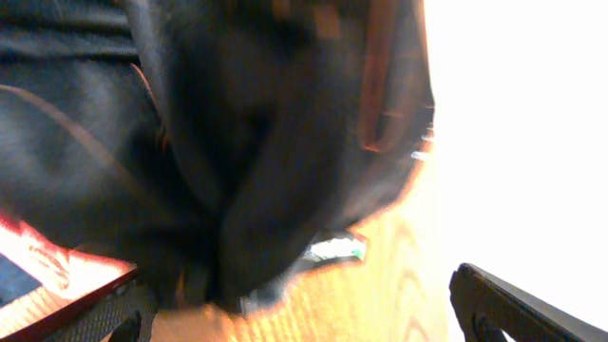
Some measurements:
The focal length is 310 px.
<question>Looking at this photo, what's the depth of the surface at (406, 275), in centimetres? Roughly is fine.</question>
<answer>46 centimetres</answer>
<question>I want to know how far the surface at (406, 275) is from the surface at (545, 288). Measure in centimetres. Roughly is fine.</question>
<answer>18 centimetres</answer>
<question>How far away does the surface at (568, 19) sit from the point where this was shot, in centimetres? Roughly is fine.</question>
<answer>26 centimetres</answer>
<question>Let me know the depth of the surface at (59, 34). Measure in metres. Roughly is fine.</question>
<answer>0.17 metres</answer>
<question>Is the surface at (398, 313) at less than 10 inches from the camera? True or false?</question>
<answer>false</answer>
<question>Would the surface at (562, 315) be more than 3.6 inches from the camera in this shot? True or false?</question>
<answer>false</answer>
